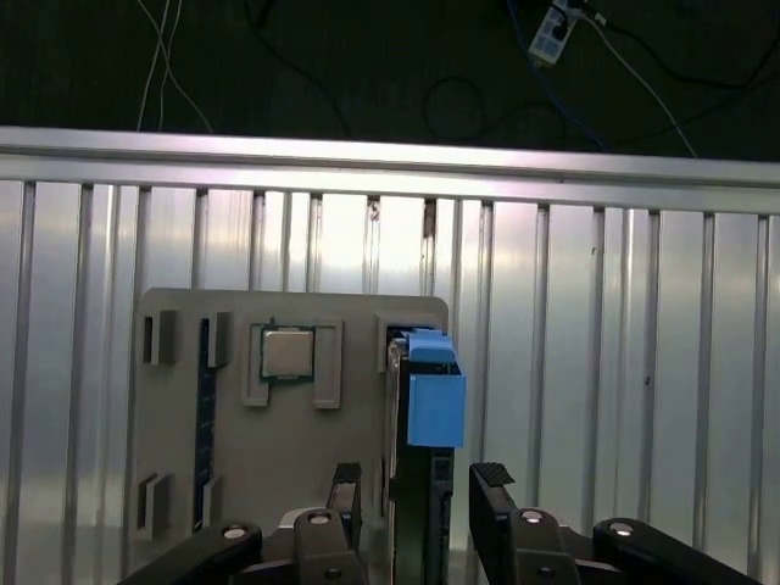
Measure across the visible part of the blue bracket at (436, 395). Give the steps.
Physical span ≈ 4.3 cm
Edge pixels: (435, 329), (437, 446)
Span in pixels = √((437 − 435)² + (446 − 329)²) = 117 px
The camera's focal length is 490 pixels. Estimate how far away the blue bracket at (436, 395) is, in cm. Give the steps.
Distance from the camera = focal length × physical span / span in pixels = 490 × 4.3 / 117 = 18.0 cm
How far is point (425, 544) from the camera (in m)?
0.181
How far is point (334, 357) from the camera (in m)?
0.320
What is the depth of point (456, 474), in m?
0.335
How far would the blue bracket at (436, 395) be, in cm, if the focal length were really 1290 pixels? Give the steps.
Distance from the camera = focal length × physical span / span in pixels = 1290 × 4.3 / 117 = 47.4 cm
